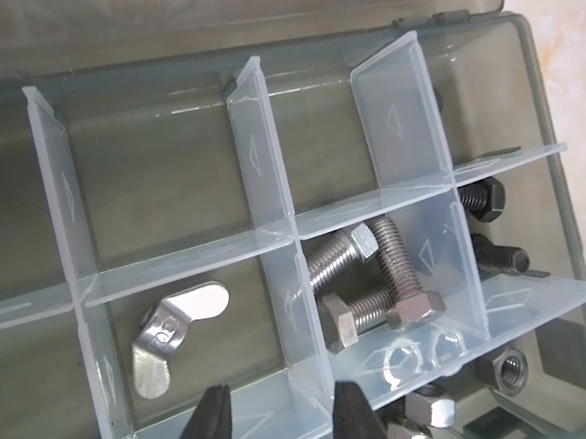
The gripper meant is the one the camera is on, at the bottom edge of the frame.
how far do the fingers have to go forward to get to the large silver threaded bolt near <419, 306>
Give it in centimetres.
7.6 cm

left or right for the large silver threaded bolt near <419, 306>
right

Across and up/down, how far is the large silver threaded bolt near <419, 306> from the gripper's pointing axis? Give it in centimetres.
6.5 cm right, 3.9 cm down

